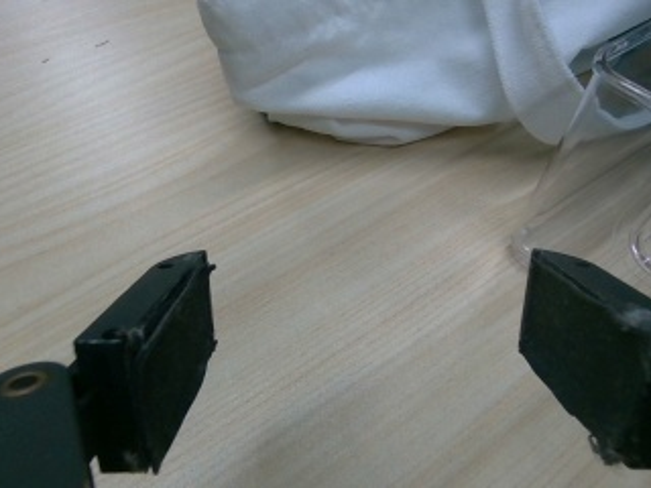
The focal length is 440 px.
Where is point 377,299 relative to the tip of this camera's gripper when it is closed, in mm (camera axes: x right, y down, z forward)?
(7, 13, 46)

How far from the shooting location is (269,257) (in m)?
0.171

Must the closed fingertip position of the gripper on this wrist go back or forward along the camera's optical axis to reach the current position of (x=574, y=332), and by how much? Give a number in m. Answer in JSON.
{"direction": "back", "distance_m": 0.036}

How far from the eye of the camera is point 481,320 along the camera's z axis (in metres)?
0.154

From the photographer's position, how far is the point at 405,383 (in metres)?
0.141

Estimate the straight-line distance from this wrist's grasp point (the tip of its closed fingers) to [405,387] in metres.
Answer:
0.048

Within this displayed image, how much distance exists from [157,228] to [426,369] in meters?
0.117

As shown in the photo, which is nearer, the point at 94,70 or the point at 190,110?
the point at 190,110

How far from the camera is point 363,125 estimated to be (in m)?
0.194

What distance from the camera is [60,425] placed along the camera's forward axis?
0.179 feet

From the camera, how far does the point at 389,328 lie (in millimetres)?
152

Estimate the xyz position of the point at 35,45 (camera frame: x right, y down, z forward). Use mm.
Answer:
(-173, -119, 265)

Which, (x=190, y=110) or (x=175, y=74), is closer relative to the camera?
(x=190, y=110)

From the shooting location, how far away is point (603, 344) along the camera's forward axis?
2.79 inches

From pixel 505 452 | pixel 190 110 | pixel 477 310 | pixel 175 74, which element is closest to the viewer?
pixel 505 452

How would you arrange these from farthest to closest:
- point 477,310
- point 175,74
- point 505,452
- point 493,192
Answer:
point 175,74, point 493,192, point 477,310, point 505,452

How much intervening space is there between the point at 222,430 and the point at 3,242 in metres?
0.120

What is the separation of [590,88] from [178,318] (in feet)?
0.386

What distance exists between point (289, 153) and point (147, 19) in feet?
0.529

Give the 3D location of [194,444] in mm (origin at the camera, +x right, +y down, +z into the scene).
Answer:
(-39, 59, 130)

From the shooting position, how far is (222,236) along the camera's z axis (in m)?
0.177

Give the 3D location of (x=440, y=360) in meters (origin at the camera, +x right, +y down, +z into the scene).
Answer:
(0.038, 0.039, 0.145)

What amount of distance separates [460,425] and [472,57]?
0.143 m

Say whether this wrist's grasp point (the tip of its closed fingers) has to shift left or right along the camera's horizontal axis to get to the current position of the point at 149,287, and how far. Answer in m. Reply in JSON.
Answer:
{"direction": "left", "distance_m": 0.044}

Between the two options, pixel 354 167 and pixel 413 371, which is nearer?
pixel 413 371

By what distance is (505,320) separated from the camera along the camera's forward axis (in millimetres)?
154

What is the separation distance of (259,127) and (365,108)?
0.193 ft
